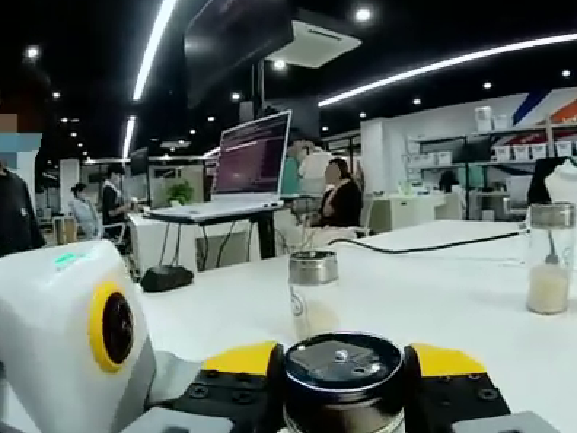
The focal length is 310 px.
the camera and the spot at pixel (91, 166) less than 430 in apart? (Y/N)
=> Y
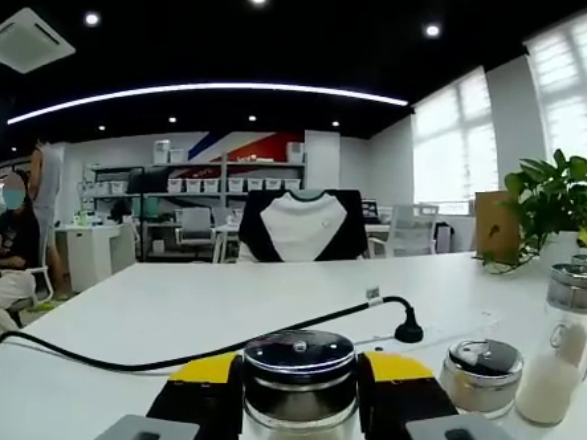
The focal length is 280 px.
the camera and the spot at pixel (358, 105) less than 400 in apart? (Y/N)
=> Y
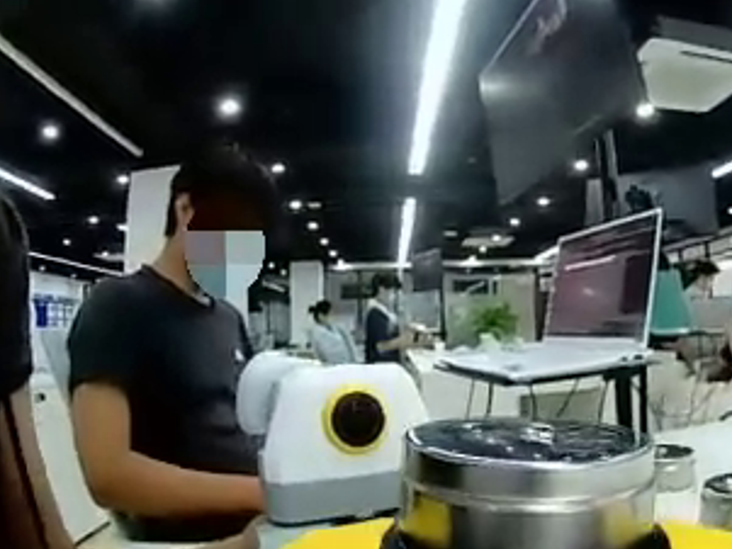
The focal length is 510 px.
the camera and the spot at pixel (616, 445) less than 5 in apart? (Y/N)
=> Y
